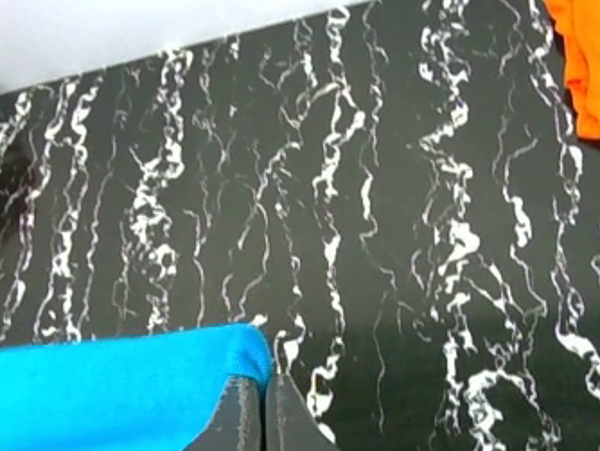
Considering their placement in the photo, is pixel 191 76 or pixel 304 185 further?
pixel 191 76

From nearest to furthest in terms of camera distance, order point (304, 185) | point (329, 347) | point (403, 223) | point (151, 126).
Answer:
point (329, 347) < point (403, 223) < point (304, 185) < point (151, 126)

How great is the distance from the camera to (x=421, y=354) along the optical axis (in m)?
0.609

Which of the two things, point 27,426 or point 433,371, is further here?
point 433,371

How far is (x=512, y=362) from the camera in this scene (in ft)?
1.908

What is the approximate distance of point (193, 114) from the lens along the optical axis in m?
0.865

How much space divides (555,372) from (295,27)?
0.529 m

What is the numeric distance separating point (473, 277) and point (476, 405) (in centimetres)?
11.9

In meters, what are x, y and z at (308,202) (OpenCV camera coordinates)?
(0.008, -0.023, 0.738)

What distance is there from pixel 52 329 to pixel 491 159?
0.490 meters

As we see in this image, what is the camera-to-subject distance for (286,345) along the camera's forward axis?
654 mm

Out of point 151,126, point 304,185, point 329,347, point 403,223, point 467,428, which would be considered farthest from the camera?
point 151,126

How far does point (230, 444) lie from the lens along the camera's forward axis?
9.9 cm

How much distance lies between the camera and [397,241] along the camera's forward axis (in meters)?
0.679

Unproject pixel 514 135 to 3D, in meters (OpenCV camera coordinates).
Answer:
(0.209, -0.086, 0.705)

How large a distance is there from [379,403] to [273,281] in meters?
0.169

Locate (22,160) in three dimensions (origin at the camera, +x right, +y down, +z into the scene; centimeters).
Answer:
(-36.5, -8.4, 92.0)

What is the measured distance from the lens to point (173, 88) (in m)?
0.901

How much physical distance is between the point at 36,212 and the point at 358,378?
1.548ft

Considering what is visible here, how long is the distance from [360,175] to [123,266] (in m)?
0.275

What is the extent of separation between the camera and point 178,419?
16.3cm

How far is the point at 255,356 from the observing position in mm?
158

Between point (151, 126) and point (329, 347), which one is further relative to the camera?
point (151, 126)
